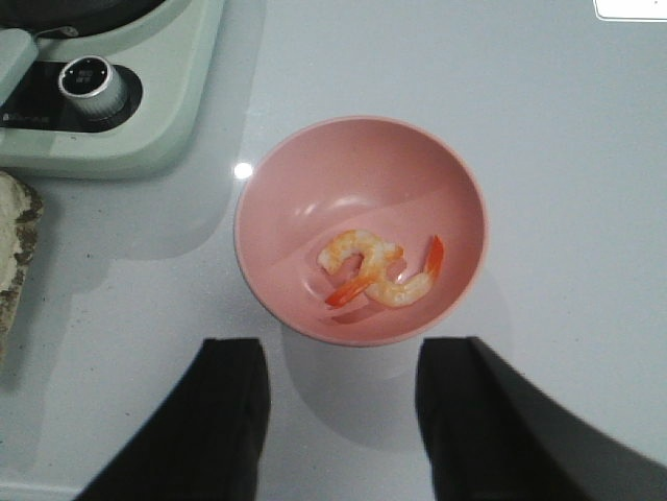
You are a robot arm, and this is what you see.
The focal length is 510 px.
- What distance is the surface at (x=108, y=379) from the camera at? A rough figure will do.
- Roughly 12 in.
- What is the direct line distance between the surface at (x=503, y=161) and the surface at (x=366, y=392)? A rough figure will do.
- Roughly 7 in.
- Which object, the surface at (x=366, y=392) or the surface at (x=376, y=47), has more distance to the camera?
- The surface at (x=376, y=47).
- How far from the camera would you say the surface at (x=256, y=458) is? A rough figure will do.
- Roughly 4 in.
